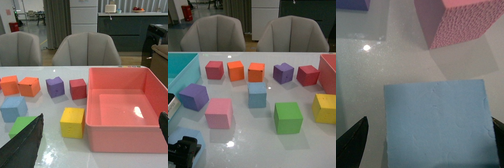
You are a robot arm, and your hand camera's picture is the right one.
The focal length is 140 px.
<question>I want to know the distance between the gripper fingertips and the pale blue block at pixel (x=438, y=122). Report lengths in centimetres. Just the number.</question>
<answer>2.9</answer>
